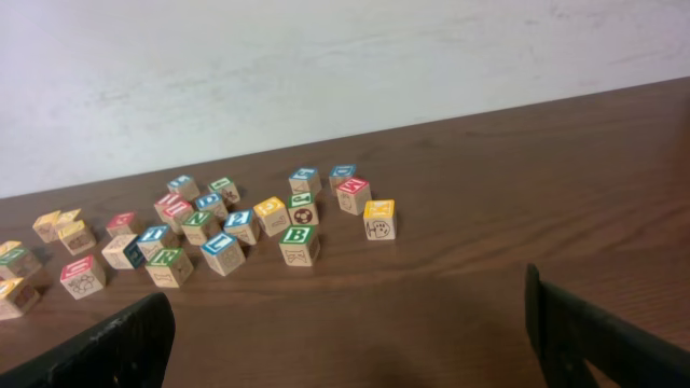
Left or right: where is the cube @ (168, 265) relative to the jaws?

left

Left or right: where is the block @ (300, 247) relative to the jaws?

left

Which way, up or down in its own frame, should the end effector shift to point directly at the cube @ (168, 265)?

down

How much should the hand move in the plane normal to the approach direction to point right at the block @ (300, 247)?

0.042 m left, 0.121 m down

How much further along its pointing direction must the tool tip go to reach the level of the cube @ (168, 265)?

around 0.219 m

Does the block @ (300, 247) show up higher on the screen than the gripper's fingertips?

yes

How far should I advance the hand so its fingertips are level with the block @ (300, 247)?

around 0.219 m

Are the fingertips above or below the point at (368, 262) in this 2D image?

below

